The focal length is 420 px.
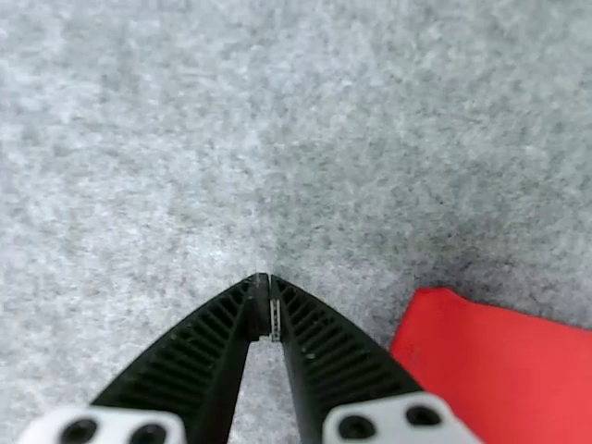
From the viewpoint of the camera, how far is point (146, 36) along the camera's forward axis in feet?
0.33

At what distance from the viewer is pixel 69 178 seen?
112 mm

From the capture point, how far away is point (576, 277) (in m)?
0.12

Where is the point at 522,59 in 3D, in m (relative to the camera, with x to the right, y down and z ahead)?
(0.058, -0.039, 0.103)

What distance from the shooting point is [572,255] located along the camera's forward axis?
0.401 ft

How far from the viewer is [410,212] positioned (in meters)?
0.12

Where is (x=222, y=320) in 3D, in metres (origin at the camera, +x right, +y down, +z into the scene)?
(-0.016, 0.026, 0.106)

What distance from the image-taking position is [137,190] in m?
0.11

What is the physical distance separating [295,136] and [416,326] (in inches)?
2.58

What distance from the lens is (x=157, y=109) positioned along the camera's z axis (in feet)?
0.35

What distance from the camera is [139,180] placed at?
0.367ft

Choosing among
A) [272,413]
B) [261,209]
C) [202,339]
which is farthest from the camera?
[272,413]

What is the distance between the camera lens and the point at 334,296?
126 mm

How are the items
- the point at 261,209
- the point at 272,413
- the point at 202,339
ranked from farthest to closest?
the point at 272,413 → the point at 261,209 → the point at 202,339

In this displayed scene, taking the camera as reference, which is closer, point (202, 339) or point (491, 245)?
point (202, 339)

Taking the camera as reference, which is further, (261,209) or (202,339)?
(261,209)

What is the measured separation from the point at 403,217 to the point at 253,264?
0.04m

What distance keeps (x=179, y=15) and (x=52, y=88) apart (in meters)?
0.04

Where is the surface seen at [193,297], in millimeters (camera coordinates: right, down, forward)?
(-27, 24, 125)

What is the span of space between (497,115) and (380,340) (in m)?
0.07

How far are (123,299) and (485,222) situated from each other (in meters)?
0.11

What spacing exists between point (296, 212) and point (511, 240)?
6.2 centimetres

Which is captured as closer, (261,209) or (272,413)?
(261,209)
